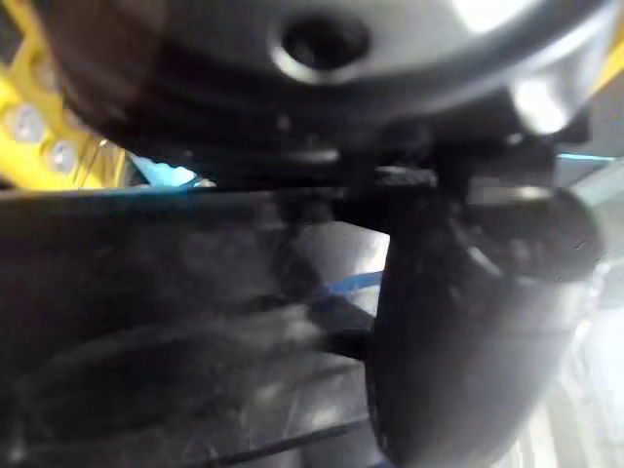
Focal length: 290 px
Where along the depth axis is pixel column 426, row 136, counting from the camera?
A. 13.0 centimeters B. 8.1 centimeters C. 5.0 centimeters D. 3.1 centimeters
C
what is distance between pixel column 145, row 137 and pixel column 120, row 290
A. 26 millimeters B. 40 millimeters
B
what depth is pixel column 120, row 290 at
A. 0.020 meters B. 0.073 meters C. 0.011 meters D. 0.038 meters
B
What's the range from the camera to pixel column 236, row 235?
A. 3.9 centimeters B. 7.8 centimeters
B
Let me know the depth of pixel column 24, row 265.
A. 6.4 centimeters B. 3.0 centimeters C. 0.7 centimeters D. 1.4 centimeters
A
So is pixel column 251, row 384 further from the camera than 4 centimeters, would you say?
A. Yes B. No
A
